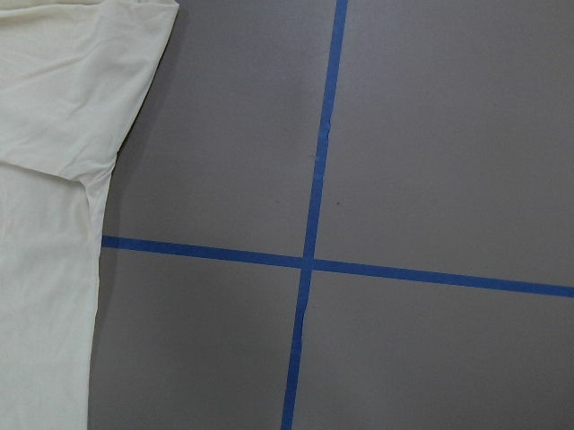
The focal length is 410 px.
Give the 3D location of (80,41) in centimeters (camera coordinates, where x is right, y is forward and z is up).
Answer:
(-17.6, 35.0, 14.6)

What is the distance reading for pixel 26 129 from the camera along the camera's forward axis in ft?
1.138

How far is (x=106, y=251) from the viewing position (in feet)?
1.169

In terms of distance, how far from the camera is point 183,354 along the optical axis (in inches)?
14.29

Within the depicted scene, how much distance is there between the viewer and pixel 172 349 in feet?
1.188

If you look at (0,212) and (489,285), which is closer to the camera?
(0,212)

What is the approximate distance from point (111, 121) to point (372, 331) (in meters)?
0.292

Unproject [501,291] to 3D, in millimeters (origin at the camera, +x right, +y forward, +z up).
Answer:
(199, 385, -72)

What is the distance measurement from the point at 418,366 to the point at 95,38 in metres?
0.405

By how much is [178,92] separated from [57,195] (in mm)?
134

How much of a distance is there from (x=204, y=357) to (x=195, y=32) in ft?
0.932

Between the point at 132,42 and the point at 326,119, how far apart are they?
0.580 ft

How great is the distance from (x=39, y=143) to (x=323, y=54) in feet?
0.834

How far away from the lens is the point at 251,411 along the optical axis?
14.51 inches

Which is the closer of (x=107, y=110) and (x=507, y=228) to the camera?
(x=107, y=110)

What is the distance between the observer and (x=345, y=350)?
37.4 cm

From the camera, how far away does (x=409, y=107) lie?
37.5 cm

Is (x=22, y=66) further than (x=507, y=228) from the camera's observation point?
No

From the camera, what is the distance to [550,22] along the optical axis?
384 millimetres

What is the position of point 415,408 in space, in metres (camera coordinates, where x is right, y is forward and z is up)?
(0.117, 0.380, -0.180)

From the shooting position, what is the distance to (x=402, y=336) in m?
0.378
